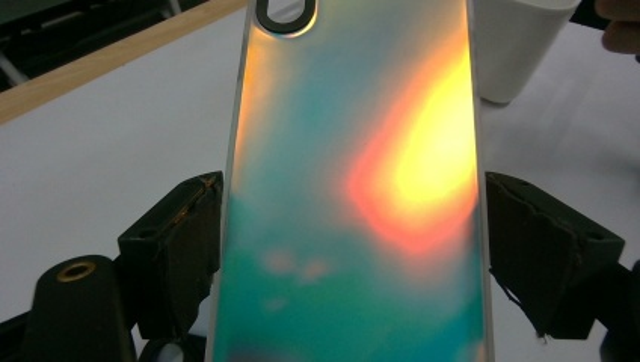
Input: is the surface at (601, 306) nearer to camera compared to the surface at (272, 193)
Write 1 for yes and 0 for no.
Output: 1
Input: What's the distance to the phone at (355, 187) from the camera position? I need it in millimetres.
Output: About 94 mm.
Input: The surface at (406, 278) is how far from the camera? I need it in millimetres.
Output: About 89 mm.
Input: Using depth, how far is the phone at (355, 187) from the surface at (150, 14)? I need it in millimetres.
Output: About 2125 mm.
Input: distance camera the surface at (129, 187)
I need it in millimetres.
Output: About 259 mm.
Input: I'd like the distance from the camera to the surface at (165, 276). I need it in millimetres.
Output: About 65 mm.
